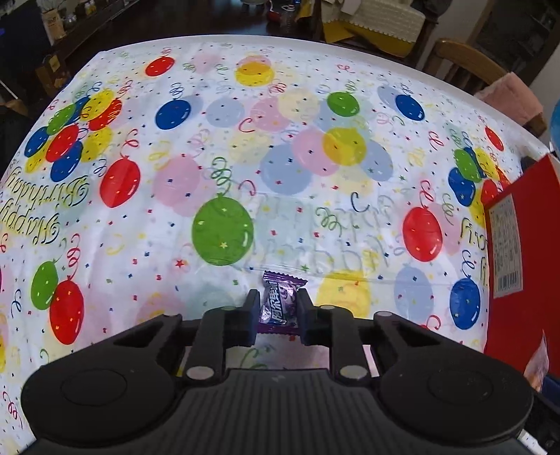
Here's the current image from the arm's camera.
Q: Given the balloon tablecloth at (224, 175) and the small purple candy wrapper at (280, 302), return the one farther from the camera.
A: the balloon tablecloth
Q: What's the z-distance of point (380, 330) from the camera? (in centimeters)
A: around 8.6 centimeters
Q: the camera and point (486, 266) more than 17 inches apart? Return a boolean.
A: false
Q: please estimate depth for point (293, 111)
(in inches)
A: around 9.3 inches
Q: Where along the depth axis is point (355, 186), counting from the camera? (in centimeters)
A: around 20.8 centimeters
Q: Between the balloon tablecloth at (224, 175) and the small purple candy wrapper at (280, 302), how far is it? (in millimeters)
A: around 106 millimeters
